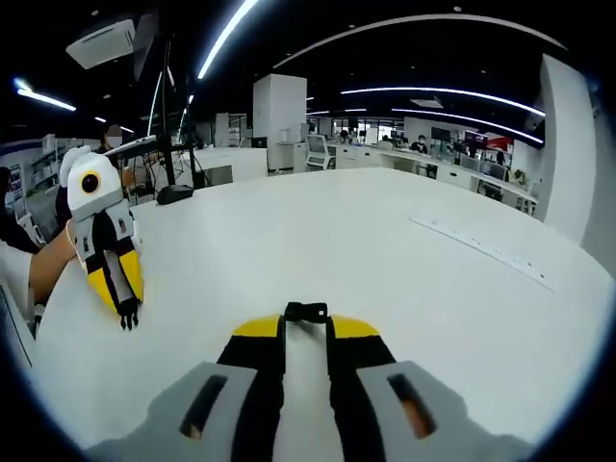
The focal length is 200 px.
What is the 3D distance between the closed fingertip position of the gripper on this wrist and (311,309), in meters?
0.01

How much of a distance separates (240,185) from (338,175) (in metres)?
0.33

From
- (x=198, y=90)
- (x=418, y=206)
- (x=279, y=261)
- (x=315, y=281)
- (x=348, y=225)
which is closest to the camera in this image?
(x=315, y=281)

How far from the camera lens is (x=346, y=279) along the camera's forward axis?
187mm

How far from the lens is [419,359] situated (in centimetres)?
10.3

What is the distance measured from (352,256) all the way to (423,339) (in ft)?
0.41

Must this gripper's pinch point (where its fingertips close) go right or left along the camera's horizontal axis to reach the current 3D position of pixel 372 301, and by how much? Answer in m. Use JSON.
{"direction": "right", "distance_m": 0.044}

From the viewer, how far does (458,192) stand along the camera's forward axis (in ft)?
1.97

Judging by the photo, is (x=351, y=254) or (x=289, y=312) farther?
(x=351, y=254)

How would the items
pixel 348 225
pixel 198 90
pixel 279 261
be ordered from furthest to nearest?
pixel 198 90, pixel 348 225, pixel 279 261

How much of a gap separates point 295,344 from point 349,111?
606.9 centimetres

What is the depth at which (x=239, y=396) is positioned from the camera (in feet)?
0.15

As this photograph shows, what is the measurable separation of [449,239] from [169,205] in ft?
1.82

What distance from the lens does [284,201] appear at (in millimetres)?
396

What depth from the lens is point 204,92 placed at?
161.32 inches

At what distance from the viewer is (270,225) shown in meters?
0.29

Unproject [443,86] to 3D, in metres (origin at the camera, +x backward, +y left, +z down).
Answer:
(-2.905, -3.043, -3.221)

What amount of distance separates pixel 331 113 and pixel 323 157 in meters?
3.05

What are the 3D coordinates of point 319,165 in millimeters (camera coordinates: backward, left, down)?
(-3205, -190, -1057)

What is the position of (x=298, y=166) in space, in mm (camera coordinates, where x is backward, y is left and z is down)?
(-3830, 167, -1243)

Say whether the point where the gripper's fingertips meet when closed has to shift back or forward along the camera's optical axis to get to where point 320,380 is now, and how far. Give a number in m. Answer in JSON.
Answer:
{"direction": "back", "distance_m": 0.031}

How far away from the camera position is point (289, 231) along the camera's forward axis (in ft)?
0.91

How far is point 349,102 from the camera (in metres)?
4.86

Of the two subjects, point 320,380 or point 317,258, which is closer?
point 320,380

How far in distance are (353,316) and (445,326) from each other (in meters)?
0.08

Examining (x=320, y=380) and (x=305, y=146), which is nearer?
(x=320, y=380)

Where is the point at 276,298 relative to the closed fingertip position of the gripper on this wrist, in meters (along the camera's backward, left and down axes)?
(-0.035, 0.037, 0.003)
